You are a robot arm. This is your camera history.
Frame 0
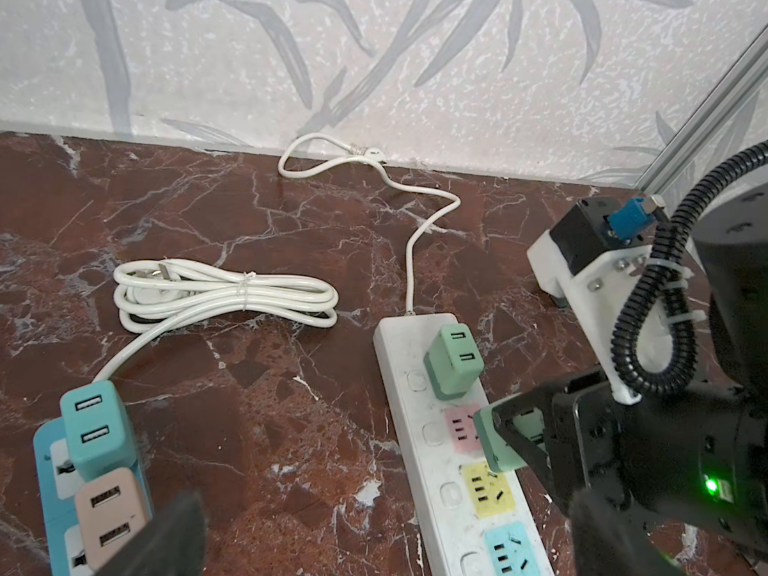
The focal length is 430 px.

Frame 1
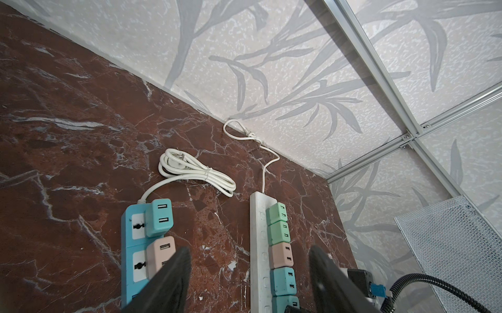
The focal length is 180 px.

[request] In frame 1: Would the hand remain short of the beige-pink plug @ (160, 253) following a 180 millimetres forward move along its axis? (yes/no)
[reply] no
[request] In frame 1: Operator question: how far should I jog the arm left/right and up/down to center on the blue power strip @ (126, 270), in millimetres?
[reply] To line the gripper up with the blue power strip @ (126, 270), it should move 158 millimetres left and 139 millimetres down.
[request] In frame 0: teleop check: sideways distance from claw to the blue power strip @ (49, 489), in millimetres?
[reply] To line the gripper up with the blue power strip @ (49, 489), it needs to move 194 millimetres left.
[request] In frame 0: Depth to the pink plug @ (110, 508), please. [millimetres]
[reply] The distance between the lens and the pink plug @ (110, 508) is 214 millimetres.
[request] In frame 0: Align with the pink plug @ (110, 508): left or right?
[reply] The lateral correction needed for the pink plug @ (110, 508) is to the left.
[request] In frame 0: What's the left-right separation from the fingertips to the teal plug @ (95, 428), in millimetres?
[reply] Compared with the fingertips, the teal plug @ (95, 428) sits off to the side by 156 millimetres left.
